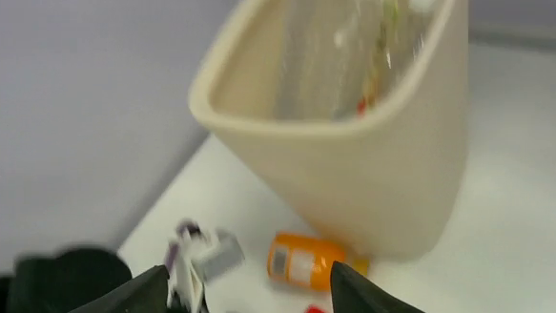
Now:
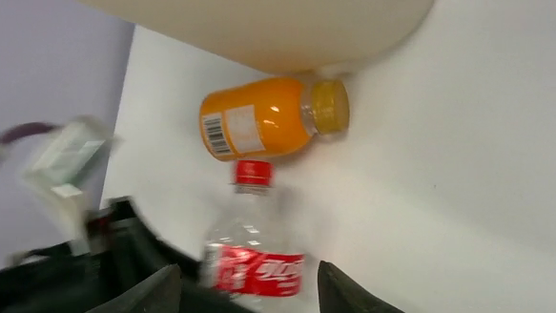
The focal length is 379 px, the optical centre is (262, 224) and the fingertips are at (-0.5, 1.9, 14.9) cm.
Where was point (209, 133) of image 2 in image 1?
[275, 257]
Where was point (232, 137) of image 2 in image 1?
[290, 267]
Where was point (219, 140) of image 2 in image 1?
[280, 265]
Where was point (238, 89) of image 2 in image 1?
[305, 238]
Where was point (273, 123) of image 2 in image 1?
[320, 270]
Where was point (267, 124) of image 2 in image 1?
[317, 269]
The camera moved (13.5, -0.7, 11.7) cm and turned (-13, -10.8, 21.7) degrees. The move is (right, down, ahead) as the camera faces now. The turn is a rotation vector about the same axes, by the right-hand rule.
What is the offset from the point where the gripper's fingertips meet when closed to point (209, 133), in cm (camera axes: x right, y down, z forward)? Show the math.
Match in image 1: (275, 257)
Lens distortion: small
With the camera's turn undone = (275, 257) rotated by (13, 10.8, -21.7) degrees = (342, 151)
Shift in x = 342 − 209 = 133 px
Pixels from centre = 342 − 262 = 80 px
Depth = (focal length × move right − pixels from centre × move ahead) ÷ shift = (379 × 13.5 − 80 × 11.7) ÷ 133 = (5116.5 − 936) ÷ 133 = 4180.5 ÷ 133 = 31.4 cm
Right of the camera = (x − centre x) × depth ÷ focal length = (209 − 262) × 31.4 ÷ 379 = -4.4 cm
Down from the camera = (y − centre y) × depth ÷ focal length = (133 − 224) × 31.4 ÷ 379 = -7.5 cm
From the fingertips = (right, down, depth) − fingertips = (-4.4, -7.5, 31.4) − (-0.5, 1.9, 14.9) = (-3.9, -9.4, 16.5) cm
Is that point where the fingertips would close? no
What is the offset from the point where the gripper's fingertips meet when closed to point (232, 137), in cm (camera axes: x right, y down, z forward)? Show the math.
Match in image 1: (290, 267)
Lens distortion: small
With the camera's turn undone = (290, 267) rotated by (13, 10.8, -21.7) degrees = (361, 155)
Shift in x = 361 − 232 = 129 px
Pixels from centre = 361 − 262 = 99 px
Depth = (focal length × move right − pixels from centre × move ahead) ÷ shift = (379 × 13.5 − 99 × 11.7) ÷ 129 = (5116.5 − 1158.3) ÷ 129 = 3958.2 ÷ 129 = 30.7 cm
Right of the camera = (x − centre x) × depth ÷ focal length = (232 − 262) × 30.7 ÷ 379 = -2.4 cm
Down from the camera = (y − centre y) × depth ÷ focal length = (137 − 224) × 30.7 ÷ 379 = -7.0 cm
From the fingertips = (right, down, depth) − fingertips = (-2.4, -7.0, 30.7) − (-0.5, 1.9, 14.9) = (-1.9, -8.9, 15.8) cm
Is that point where the fingertips would close? no
